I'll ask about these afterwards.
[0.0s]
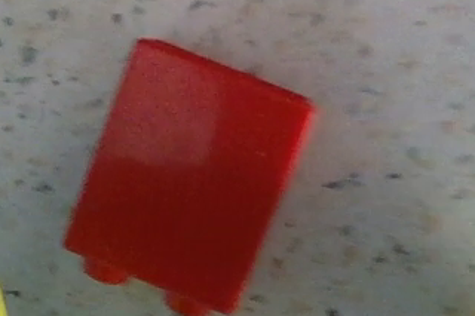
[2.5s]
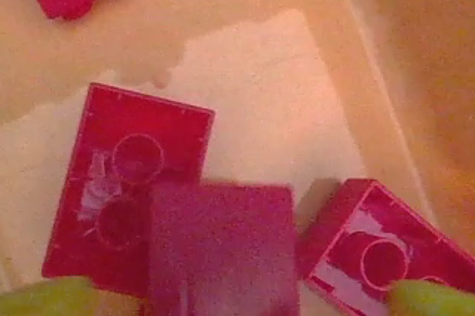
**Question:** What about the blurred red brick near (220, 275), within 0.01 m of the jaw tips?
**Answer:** nope

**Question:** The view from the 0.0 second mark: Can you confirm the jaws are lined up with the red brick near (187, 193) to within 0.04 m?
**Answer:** yep

